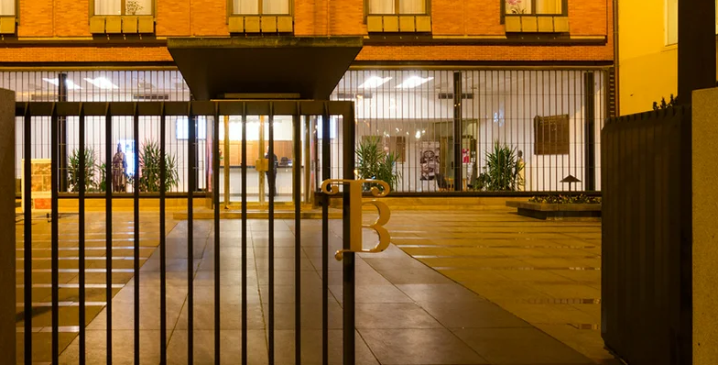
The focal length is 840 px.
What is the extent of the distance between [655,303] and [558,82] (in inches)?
926

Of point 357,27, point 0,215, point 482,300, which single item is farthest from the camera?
point 357,27

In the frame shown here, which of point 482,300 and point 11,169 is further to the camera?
point 482,300

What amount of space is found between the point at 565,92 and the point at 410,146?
565 cm

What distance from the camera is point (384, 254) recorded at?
14699 millimetres

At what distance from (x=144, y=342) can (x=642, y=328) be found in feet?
13.5

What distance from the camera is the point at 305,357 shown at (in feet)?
22.6

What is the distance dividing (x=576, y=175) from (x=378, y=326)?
21.1 meters

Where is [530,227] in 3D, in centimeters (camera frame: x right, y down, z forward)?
(414, 109, 1999)

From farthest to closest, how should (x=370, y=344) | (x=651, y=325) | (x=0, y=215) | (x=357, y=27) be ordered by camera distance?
(x=357, y=27) → (x=370, y=344) → (x=651, y=325) → (x=0, y=215)

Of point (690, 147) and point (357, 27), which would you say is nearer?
point (690, 147)

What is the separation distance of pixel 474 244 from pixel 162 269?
460 inches

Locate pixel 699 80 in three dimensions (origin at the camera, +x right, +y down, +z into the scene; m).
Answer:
(2.20, -0.66, 5.33)

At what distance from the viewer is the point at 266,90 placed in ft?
77.5

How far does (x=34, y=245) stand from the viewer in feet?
52.8

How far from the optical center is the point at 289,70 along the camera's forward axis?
20.5m

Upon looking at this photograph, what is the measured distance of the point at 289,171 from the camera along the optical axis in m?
25.9

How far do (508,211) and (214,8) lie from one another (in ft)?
37.8

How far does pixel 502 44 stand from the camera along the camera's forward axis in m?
27.7

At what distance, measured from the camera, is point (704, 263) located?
470 centimetres

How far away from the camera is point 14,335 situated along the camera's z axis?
4962 millimetres

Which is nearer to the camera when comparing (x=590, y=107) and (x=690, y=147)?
(x=690, y=147)

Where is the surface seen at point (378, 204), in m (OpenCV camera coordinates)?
(0.12, 0.12, 4.86)
